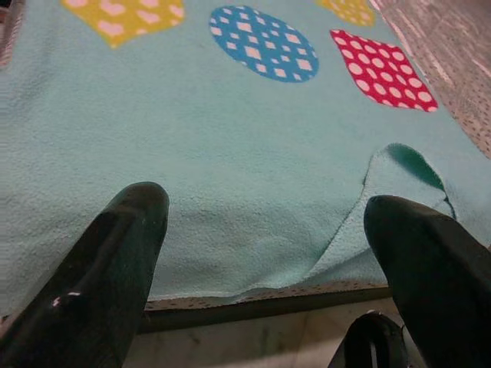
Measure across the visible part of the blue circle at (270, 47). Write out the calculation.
Actual size ≈ 12.7 cm
Opposite edges: (210, 17), (316, 70)
Apparent size = √((316 - 210)² + (70 - 17)²) = 119 px
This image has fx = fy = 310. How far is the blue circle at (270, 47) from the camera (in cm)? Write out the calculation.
Depth = focal length · actual size / apparent size = 310 · 12.7 / 119 = 33.1 cm
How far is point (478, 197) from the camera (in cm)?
31.7
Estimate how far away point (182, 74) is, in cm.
26.0
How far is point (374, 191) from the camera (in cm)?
26.1
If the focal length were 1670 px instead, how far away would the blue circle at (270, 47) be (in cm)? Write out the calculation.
Depth = focal length · actual size / apparent size = 1670 · 12.7 / 119 = 178.2 cm
